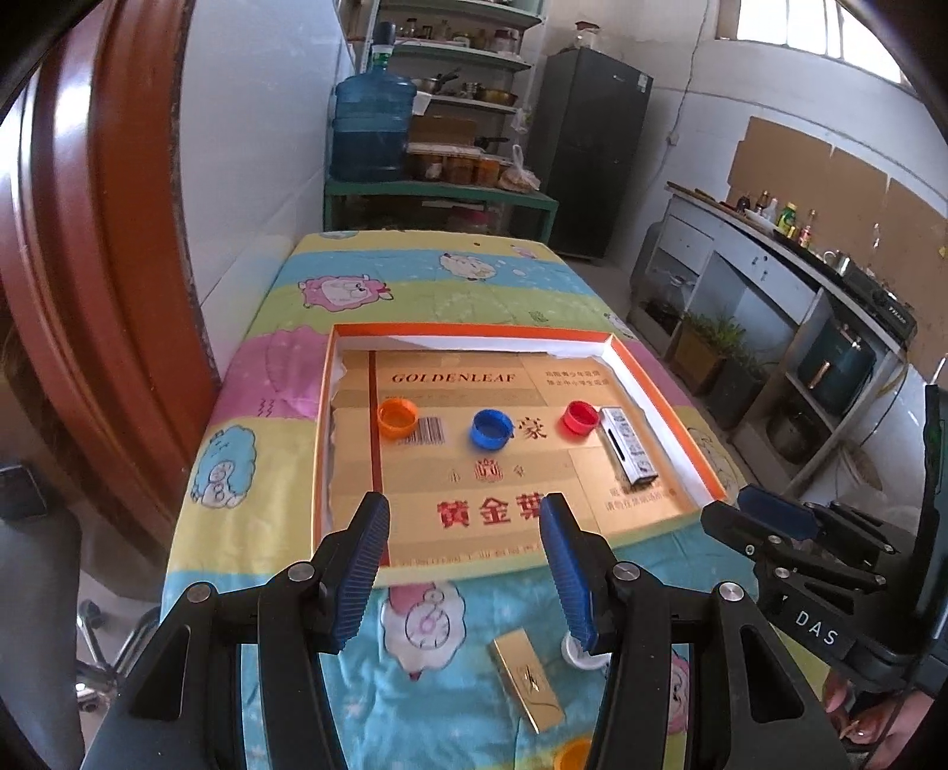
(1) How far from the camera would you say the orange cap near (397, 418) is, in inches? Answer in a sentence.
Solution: The camera is separated from the orange cap near (397, 418) by 10.7 inches.
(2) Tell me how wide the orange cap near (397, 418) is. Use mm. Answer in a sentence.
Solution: Edge to edge, the orange cap near (397, 418) spans 31 millimeters.
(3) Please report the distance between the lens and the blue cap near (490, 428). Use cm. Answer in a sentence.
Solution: The distance from the camera to the blue cap near (490, 428) is 28.3 centimeters.
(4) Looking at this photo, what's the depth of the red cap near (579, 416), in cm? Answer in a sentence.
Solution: The distance between the lens and the red cap near (579, 416) is 31.4 centimeters.
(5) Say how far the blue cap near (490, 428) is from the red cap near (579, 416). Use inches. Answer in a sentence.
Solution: A straight line from the blue cap near (490, 428) to the red cap near (579, 416) would be 3.5 inches long.
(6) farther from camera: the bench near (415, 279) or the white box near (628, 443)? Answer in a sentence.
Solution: Of the two, the bench near (415, 279) and the white box near (628, 443), the farther is the bench.
